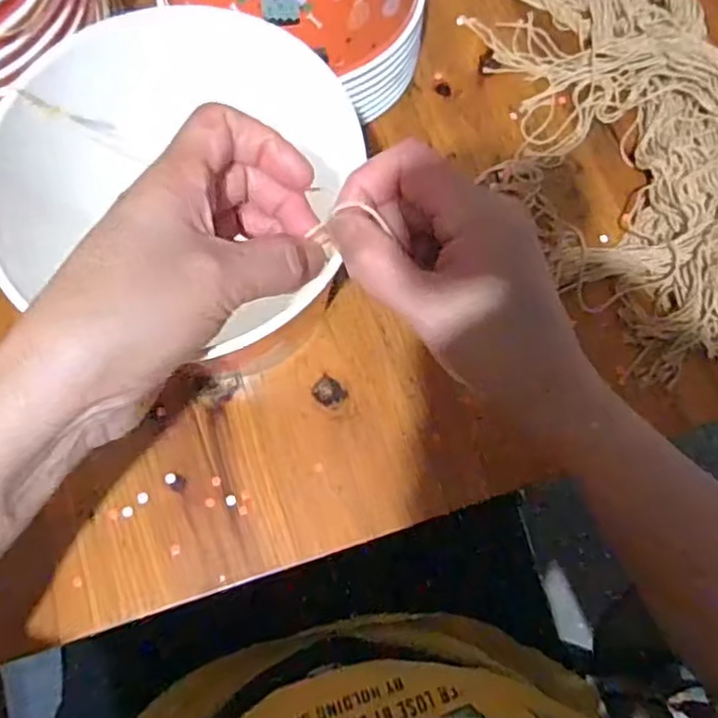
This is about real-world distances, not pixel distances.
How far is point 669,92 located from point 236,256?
352mm

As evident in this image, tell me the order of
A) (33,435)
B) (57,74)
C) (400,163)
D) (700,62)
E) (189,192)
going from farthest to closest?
(700,62)
(57,74)
(400,163)
(189,192)
(33,435)

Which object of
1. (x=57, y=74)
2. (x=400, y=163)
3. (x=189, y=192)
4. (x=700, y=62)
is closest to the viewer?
(x=189, y=192)

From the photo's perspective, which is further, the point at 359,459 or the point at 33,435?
the point at 359,459

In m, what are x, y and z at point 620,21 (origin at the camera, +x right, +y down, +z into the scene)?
(0.183, -0.237, 0.440)

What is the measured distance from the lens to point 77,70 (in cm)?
29.1

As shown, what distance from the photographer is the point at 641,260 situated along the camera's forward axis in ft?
1.32

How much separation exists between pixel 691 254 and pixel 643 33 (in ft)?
0.54

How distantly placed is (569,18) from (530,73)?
0.06m

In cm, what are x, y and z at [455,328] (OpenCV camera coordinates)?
(3.7, -1.2, 24.7)

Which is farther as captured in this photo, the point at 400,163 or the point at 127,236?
the point at 400,163

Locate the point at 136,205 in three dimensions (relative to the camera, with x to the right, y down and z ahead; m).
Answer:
(-0.074, -0.051, 0.215)

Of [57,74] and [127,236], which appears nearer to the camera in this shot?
[127,236]

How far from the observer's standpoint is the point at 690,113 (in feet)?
1.38

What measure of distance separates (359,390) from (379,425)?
0.078 feet

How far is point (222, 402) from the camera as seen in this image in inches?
15.43

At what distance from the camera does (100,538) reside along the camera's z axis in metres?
0.37

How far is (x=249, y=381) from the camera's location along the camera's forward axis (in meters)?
0.40

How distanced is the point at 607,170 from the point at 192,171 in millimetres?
311

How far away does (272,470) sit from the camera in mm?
384

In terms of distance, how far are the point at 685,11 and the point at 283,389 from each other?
382 mm

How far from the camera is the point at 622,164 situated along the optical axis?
430 mm

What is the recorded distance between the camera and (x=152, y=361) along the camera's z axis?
0.20m
